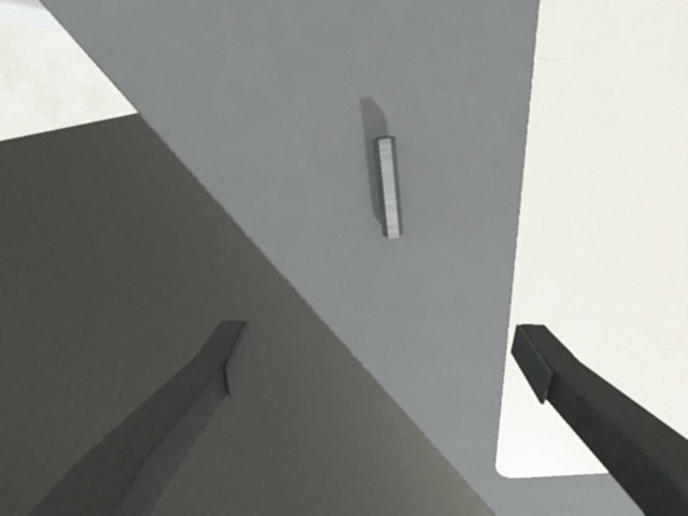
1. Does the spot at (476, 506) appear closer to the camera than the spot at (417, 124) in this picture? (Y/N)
N
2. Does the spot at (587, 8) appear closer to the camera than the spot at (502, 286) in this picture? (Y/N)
Y
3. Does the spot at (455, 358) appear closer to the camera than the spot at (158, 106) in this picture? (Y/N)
N
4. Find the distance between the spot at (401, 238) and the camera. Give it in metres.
0.189 m
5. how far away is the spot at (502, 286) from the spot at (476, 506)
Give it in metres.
0.814 m
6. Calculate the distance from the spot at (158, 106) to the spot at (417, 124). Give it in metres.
0.107 m
